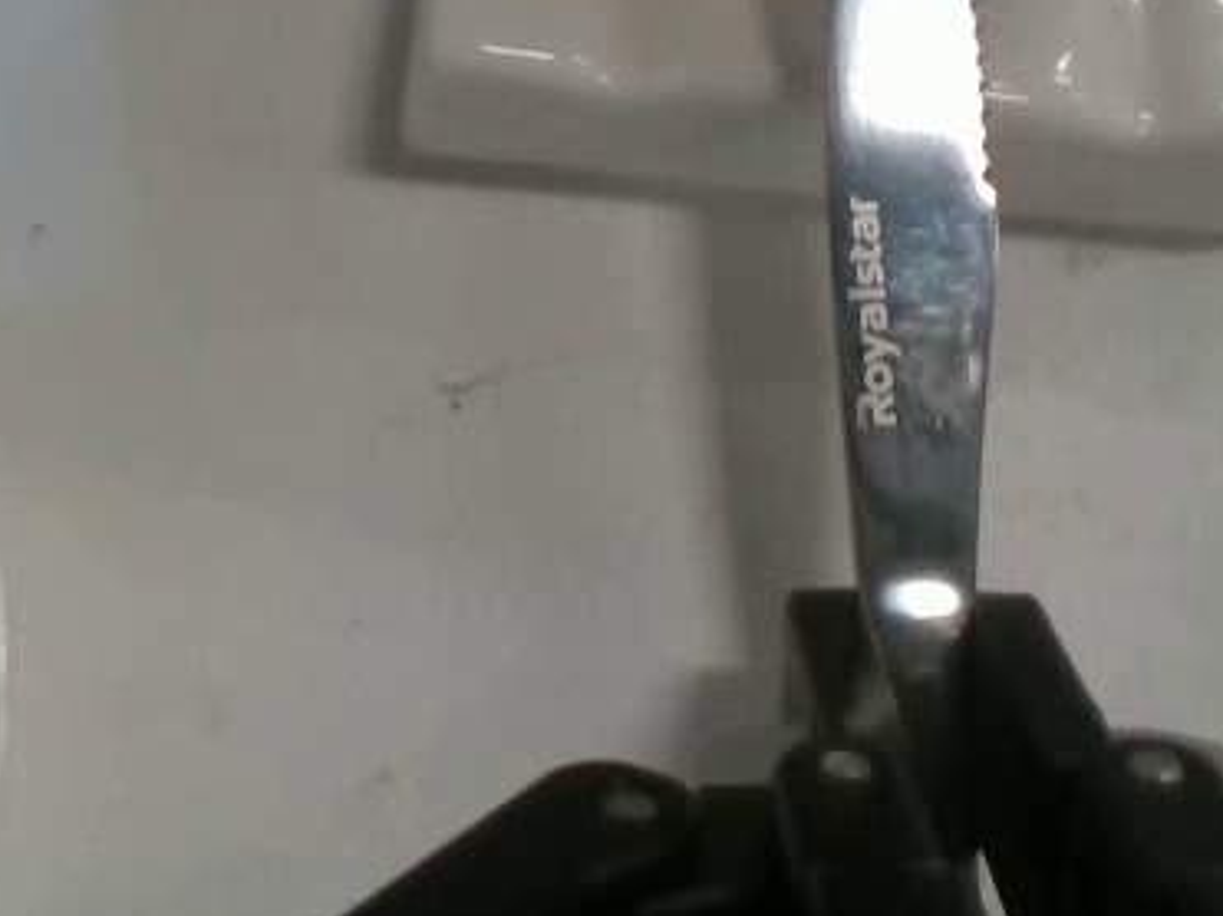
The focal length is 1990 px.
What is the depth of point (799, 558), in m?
0.224
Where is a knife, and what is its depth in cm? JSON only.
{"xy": [908, 192], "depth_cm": 18.6}
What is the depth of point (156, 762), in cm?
21.1
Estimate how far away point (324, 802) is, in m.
0.211
